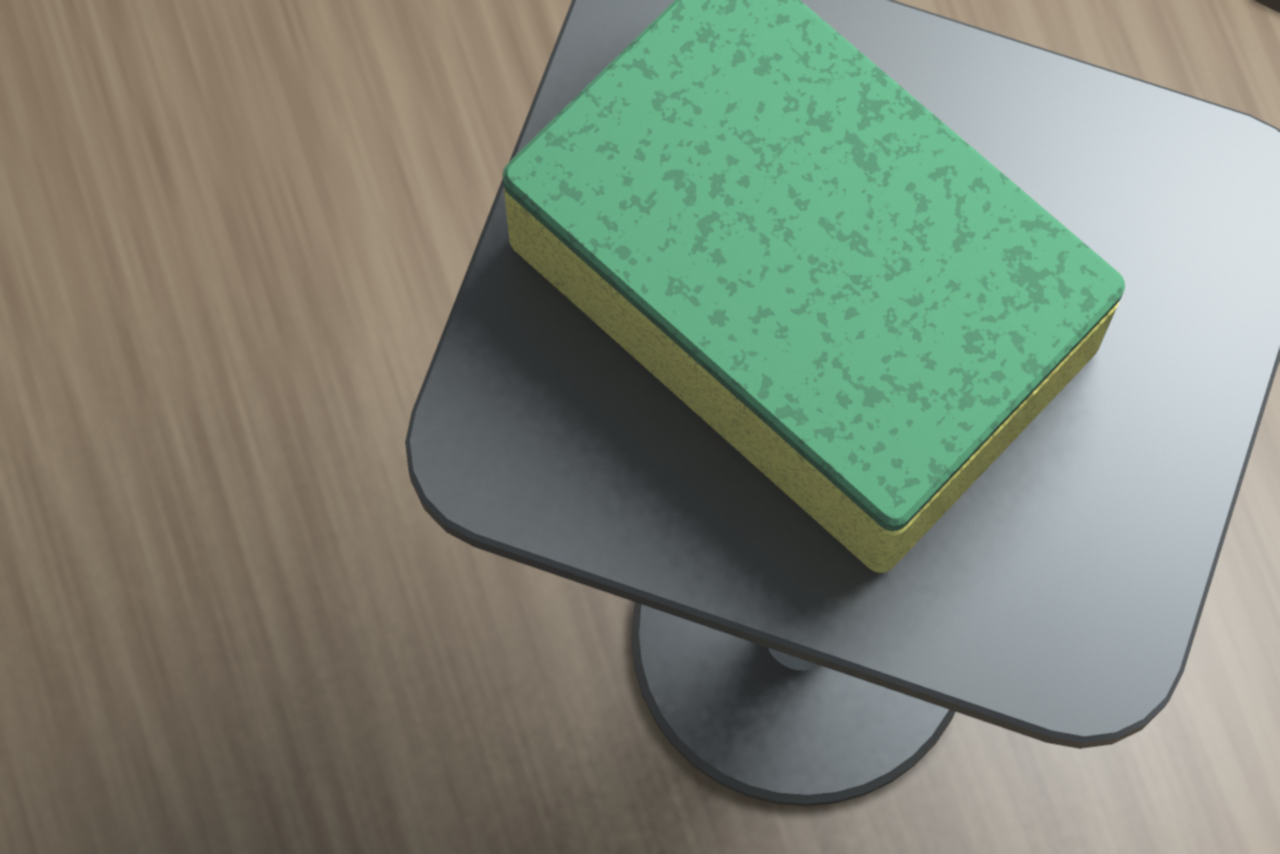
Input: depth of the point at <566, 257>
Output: Roughly 59.2cm
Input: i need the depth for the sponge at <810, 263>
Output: Roughly 57.9cm
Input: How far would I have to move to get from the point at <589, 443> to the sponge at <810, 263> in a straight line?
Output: Roughly 5.9cm
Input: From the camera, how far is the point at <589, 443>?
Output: Roughly 60.8cm
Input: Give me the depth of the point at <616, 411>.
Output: Roughly 60.9cm
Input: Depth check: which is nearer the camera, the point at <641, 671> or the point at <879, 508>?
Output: The point at <879, 508>
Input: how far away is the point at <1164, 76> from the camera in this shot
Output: Roughly 91.8cm
